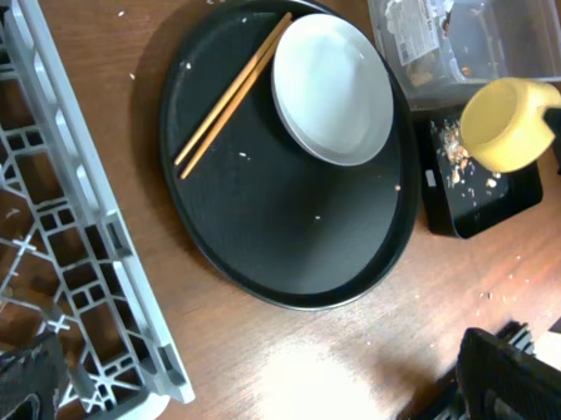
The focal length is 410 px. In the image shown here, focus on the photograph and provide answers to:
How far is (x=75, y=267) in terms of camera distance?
32.6 centimetres

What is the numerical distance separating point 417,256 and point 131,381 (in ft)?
1.324

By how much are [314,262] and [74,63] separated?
31.8cm

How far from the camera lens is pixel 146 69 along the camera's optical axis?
39.1 centimetres

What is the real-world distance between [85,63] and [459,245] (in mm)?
556

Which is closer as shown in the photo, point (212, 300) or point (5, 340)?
point (5, 340)

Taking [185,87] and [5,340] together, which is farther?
[185,87]

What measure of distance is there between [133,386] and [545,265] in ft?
2.442

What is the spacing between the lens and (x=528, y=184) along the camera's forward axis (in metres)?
0.711

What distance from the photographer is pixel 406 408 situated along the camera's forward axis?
20.85 inches

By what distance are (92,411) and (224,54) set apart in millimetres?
363

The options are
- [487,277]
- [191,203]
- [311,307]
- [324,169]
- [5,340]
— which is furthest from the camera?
[487,277]

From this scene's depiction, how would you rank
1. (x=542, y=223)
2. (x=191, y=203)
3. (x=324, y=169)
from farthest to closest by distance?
1. (x=542, y=223)
2. (x=324, y=169)
3. (x=191, y=203)

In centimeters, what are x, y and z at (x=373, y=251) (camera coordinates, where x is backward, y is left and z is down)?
(-52.7, -11.8, 5.3)

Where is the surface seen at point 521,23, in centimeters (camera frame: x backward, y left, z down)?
(-69.6, -40.6, -31.5)

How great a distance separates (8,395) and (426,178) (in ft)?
1.877

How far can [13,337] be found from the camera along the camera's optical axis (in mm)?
304

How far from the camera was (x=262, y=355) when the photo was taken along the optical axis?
42.7 centimetres

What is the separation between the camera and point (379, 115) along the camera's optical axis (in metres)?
0.539

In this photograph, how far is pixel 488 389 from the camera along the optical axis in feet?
0.279

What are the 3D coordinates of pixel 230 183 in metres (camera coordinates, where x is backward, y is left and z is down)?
(-0.425, 0.053, -0.028)

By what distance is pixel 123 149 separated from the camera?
1.215 ft

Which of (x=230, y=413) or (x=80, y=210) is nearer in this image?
(x=80, y=210)
